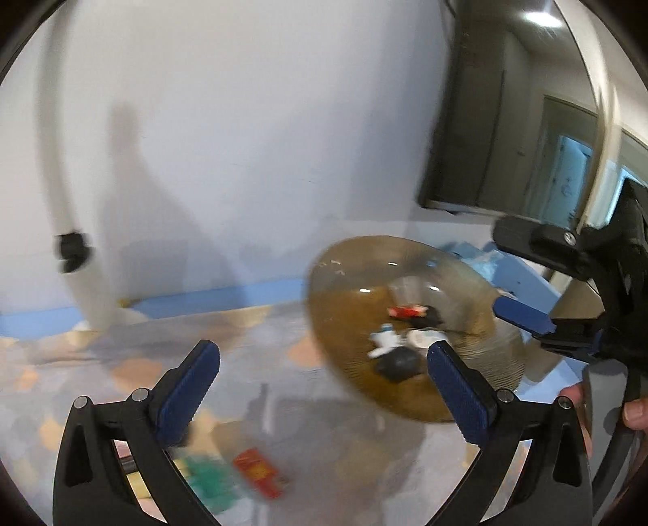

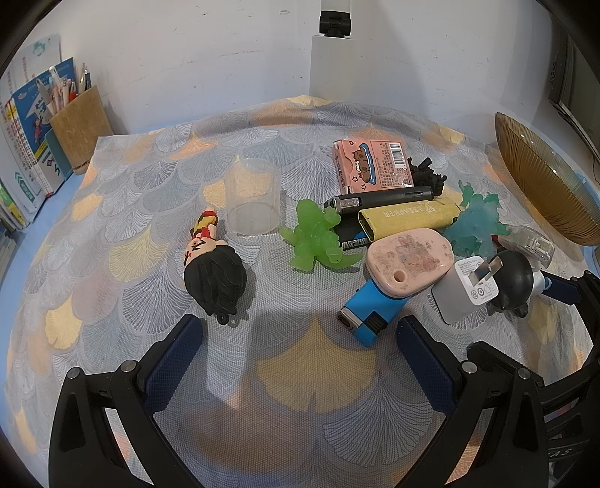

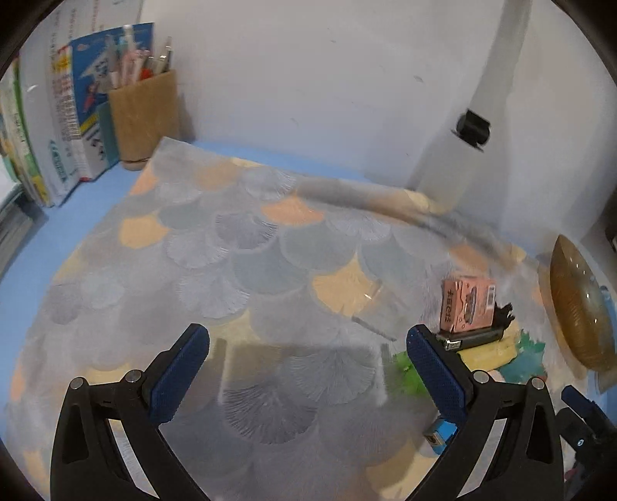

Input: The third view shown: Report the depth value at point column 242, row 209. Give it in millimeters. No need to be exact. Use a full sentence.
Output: Relative to the camera, point column 242, row 209 sits at a depth of 201 millimeters.
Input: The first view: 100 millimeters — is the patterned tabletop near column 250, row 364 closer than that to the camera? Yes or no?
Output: No.
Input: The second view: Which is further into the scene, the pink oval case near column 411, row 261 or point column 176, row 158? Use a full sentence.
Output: Comparing the pink oval case near column 411, row 261 with point column 176, row 158, the object at greater depth is point column 176, row 158.
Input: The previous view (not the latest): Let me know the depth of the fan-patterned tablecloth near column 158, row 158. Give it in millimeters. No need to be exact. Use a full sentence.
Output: The distance between the lens and the fan-patterned tablecloth near column 158, row 158 is 198 millimeters.
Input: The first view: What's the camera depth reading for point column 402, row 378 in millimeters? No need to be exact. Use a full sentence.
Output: The camera sees point column 402, row 378 at a depth of 223 millimeters.
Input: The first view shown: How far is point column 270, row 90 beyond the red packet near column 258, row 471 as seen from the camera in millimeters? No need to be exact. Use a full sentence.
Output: The depth offset of point column 270, row 90 relative to the red packet near column 258, row 471 is 39 millimeters.
